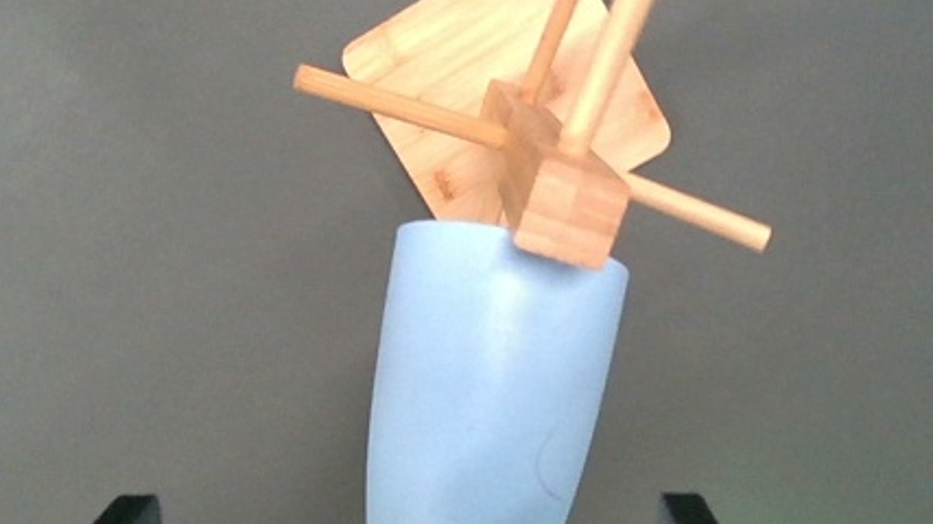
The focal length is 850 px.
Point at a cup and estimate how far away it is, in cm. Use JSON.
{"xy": [499, 332], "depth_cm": 23.5}
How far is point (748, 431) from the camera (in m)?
0.60
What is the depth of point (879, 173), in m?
0.56
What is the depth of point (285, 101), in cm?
54.8
